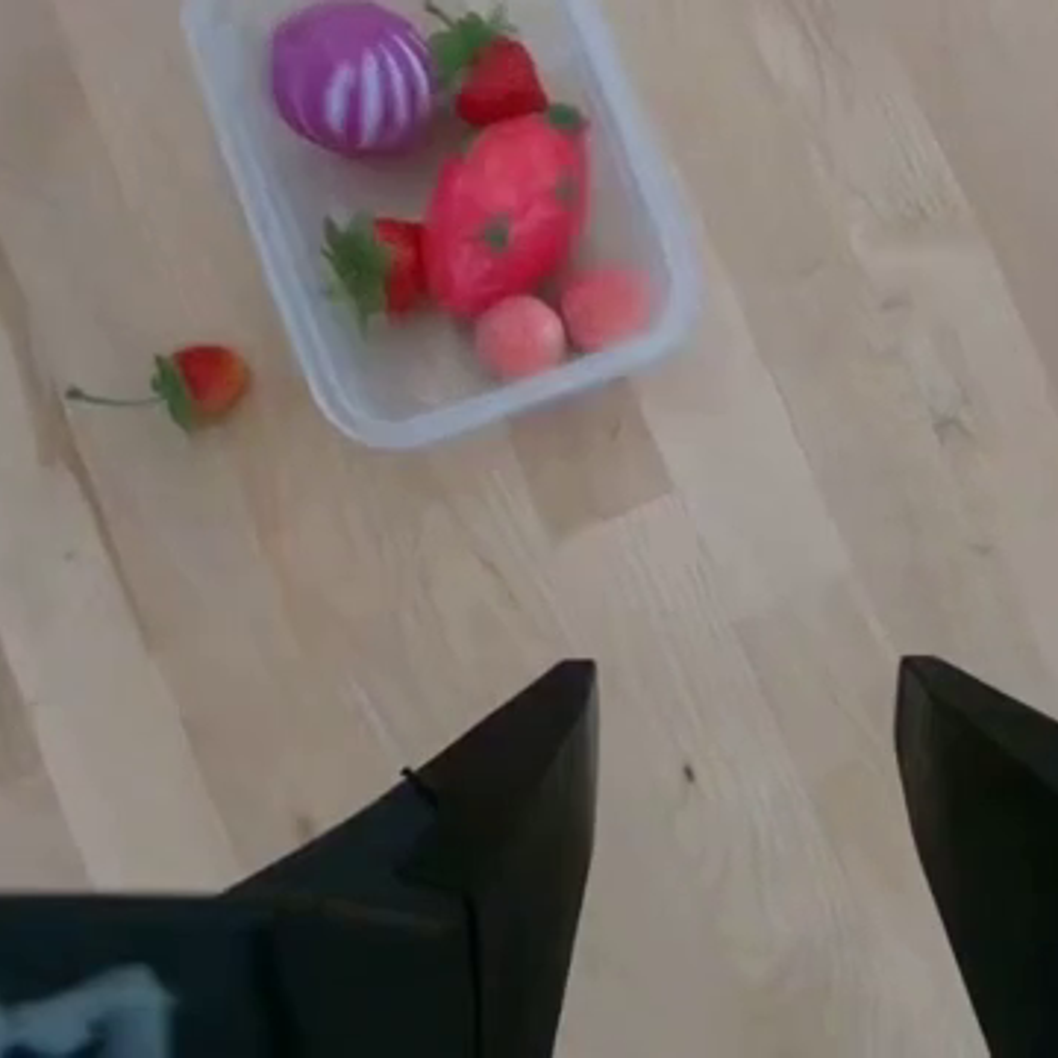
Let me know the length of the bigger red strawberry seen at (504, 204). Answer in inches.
Looks like 2.6in.
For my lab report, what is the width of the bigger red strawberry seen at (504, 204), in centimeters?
Maybe 4.5cm.
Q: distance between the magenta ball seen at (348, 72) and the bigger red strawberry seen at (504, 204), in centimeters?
They're about 6.5cm apart.
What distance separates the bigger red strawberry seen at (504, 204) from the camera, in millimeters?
294mm, roughly.
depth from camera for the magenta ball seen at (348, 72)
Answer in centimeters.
Estimated at 29.5cm.
